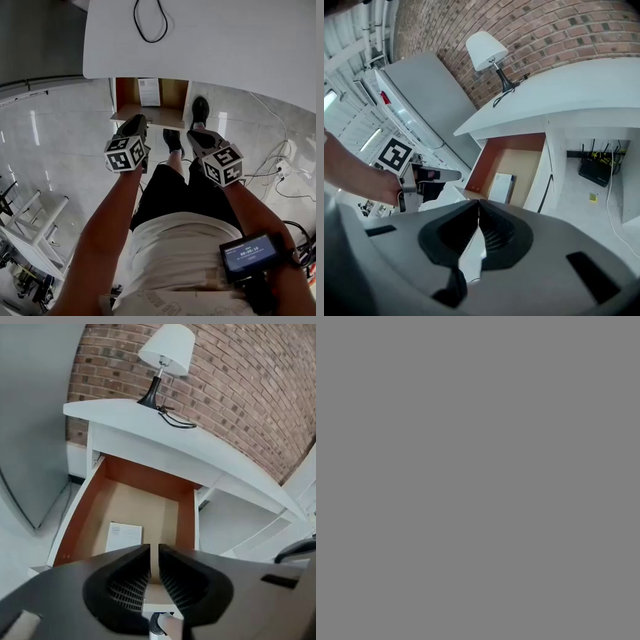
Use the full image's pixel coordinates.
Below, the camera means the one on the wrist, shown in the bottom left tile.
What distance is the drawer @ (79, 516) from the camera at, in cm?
Somewhere near 23.0 centimeters.
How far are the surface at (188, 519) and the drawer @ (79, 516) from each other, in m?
About 0.286 meters.
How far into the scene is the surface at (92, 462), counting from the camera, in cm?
About 25.4 centimeters from the camera.
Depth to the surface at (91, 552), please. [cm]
Approximately 24.1 centimeters.
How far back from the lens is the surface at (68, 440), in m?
Its depth is about 0.713 meters.
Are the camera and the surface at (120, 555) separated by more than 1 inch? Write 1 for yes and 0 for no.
1
